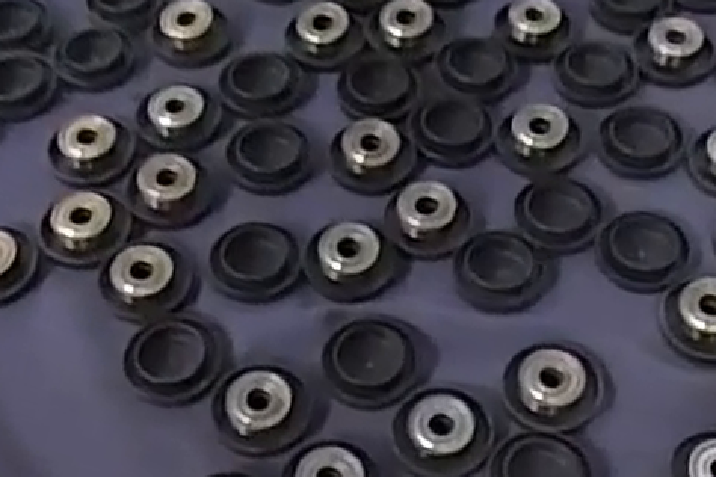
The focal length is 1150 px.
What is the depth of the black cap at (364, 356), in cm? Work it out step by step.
Opposite edges: (322, 362), (418, 362)
Real span ≈ 3.3 cm
Span in pixels = 418 - 322 = 96 px
Depth = focal length * real span / span in pixels = 1150 * 3.3 / 96 = 39.5 cm
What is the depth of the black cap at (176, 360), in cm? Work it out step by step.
Opposite edges: (122, 361), (231, 361)
Real span ≈ 3.7 cm
Span in pixels = 231 - 122 = 109 px
Depth = focal length * real span / span in pixels = 1150 * 3.7 / 109 = 39.0 cm
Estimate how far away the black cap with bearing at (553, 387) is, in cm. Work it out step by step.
Opposite edges: (503, 387), (602, 387)
Real span ≈ 3.3 cm
Span in pixels = 602 - 503 = 99 px
Depth = focal length * real span / span in pixels = 1150 * 3.3 / 99 = 38.3 cm
